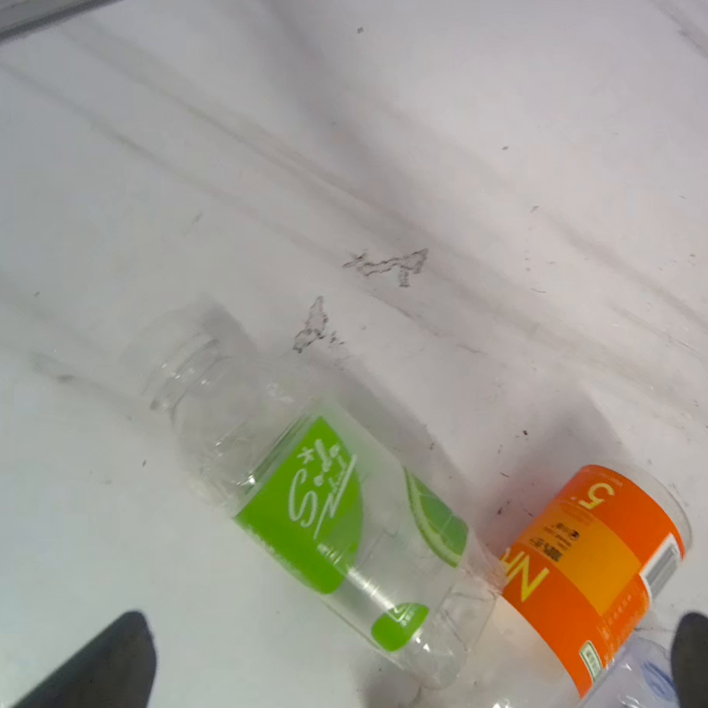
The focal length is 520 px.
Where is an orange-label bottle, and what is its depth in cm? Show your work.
Location: (591, 563)
Opposite edges: (539, 632), (647, 494)
Size in the image = sqrt((647 - 539)^2 + (632 - 494)^2) = 175 px
Physical size: about 7.2 cm
Distance = focal length * physical size / size in the image = 520 * 7.2 / 175 = 21.4 cm
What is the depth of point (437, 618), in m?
0.182
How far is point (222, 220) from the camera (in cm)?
24.6
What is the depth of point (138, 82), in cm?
24.6
